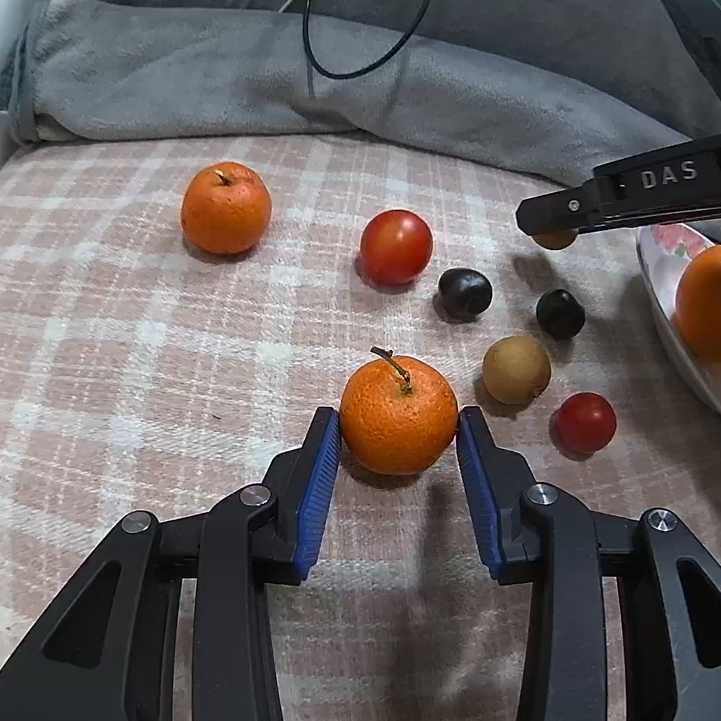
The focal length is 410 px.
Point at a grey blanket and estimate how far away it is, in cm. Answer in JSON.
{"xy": [547, 19], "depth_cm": 22.7}
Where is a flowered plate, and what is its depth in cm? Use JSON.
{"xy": [669, 245], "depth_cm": 23.9}
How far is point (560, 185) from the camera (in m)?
0.288
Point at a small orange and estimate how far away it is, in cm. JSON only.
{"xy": [225, 213], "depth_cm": 14.8}
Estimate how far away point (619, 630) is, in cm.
9.9
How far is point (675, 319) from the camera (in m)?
0.213
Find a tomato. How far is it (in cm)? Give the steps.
Position in the image: (397, 240)
Opposite edges: (396, 209), (396, 284)
Apparent span = 284 − 209 = 75 px
True span ≈ 3.2 cm
Distance = focal length × true span / apparent span = 410 × 3.2 / 75 = 17.5 cm
